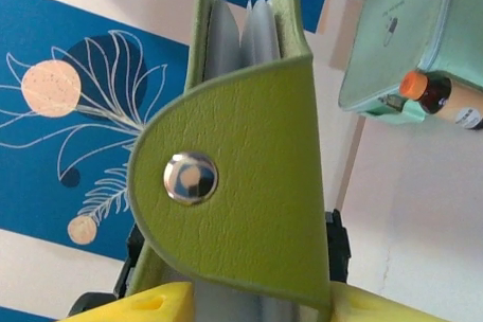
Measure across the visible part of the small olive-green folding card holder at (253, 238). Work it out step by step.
Physical span: about 3.5 cm
Edges: (128, 190), (321, 188)
Span in the image = sqrt((321 - 128)^2 + (190 - 188)^2) = 193 px
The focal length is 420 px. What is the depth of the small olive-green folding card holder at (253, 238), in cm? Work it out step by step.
Distance = focal length * physical span / span in the image = 420 * 3.5 / 193 = 7.6 cm
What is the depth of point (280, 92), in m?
0.079
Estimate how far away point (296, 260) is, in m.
0.075
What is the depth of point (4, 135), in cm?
71.7
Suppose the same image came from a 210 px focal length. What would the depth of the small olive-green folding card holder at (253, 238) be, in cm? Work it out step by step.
Distance = focal length * physical span / span in the image = 210 * 3.5 / 193 = 3.8 cm
